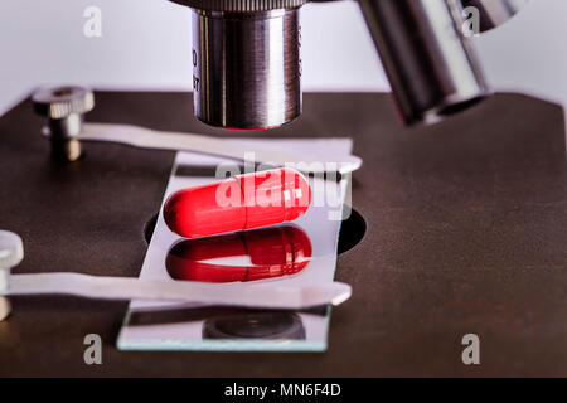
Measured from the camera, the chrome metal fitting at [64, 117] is 241 mm away.
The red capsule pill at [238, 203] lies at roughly 208 mm from the camera.
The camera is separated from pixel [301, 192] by 213 mm.
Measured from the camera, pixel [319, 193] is 225 mm away.
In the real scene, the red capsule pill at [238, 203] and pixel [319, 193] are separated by 20 mm, point to point.
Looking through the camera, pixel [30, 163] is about 238 mm away.
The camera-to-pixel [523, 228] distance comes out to 211 mm.
